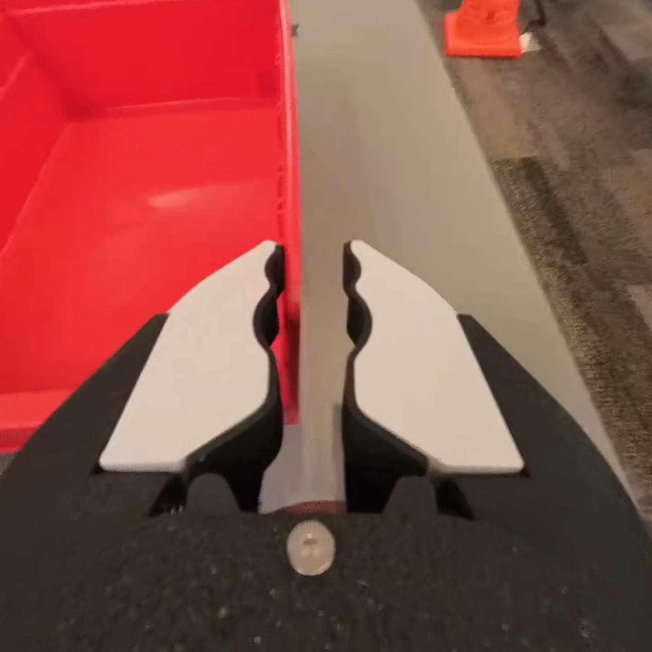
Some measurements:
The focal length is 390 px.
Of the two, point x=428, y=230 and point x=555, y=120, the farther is point x=555, y=120.
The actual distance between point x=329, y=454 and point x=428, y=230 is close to 15 cm.
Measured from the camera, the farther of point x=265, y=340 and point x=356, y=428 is point x=265, y=340.
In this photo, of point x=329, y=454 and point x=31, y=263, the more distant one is point x=31, y=263.
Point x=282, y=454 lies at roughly 20 cm from the camera.
